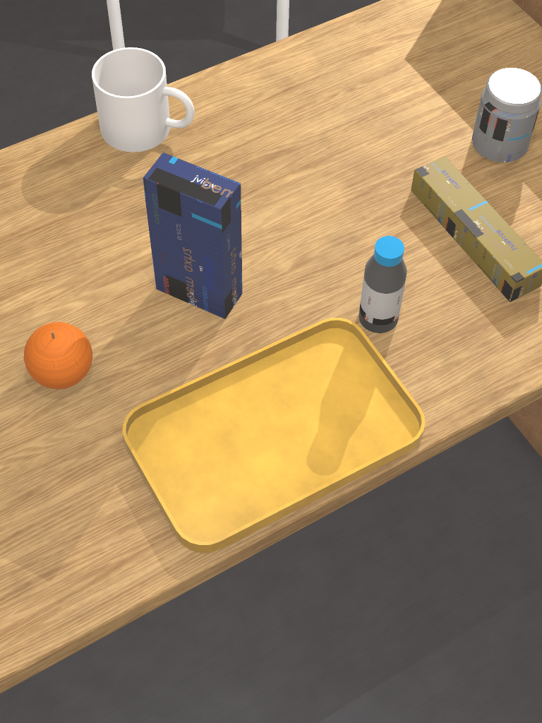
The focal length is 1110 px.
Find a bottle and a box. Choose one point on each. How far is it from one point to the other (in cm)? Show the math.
Bottle: at (383, 286), depth ≈ 114.7 cm
Box: at (478, 229), depth ≈ 125.3 cm
Difference in the image plane ≈ 13.8 cm
Depth difference = 125.3 - 114.7 = 10.6 cm
Straight-line distance = sqrt(difference in the image plane^2 + depth difference^2) = sqrt(13.8^2 + 10.6^2) = 17.4 cm
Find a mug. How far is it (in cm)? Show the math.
Location: (139, 112)
Edge pixels: (104, 54), (162, 142)
Size in the image = sqrt((162 - 104)^2 + (142 - 54)^2) = 105 px
Actual size ≈ 12.4 cm
Depth = focal length * actual size / size in the image = 1110 * 12.4 / 105 = 131.1 cm
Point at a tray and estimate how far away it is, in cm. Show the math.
Location: (271, 433)
Edge pixels: (151, 492), (390, 368)
Size in the image = sqrt((390 - 151)^2 + (492 - 368)^2) = 269 px
Actual size ≈ 28.5 cm
Depth = focal length * actual size / size in the image = 1110 * 28.5 / 269 = 117.6 cm
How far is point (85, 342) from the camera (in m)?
1.144
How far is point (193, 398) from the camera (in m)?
1.163
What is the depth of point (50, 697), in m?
1.773
